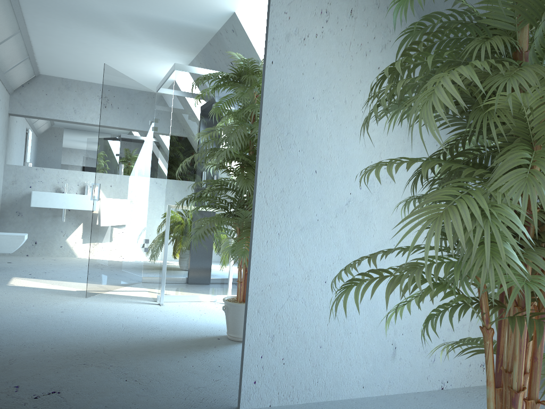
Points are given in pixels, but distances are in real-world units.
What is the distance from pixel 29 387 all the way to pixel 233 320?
82 cm

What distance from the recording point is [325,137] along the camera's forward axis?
87.1 inches

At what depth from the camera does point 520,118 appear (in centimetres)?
114

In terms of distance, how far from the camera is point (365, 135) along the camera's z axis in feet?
7.53

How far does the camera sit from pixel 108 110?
6.08ft

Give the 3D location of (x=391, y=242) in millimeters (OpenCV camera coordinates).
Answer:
(597, 188, 2368)

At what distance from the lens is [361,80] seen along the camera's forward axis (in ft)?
7.48

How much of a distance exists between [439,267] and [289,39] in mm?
1409

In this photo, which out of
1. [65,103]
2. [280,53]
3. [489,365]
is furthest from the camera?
[280,53]

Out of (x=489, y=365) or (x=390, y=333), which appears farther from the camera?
(x=390, y=333)

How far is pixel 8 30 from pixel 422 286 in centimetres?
216

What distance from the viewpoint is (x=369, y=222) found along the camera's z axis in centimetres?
231

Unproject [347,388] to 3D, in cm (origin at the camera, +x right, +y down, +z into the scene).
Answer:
(36, 89, 229)

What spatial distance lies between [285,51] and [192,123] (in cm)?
54

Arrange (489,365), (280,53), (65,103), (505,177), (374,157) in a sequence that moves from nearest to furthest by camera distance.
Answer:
(505,177), (489,365), (65,103), (280,53), (374,157)

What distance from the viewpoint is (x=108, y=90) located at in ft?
6.08

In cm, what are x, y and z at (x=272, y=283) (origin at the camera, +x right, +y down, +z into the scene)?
(0, 35, 212)

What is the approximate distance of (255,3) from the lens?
2.08 m

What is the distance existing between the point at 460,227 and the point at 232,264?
1.29 meters

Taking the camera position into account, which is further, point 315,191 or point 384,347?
point 384,347

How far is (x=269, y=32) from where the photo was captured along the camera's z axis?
2.09 meters

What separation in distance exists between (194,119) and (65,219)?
0.65 meters

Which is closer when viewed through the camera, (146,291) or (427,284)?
(146,291)
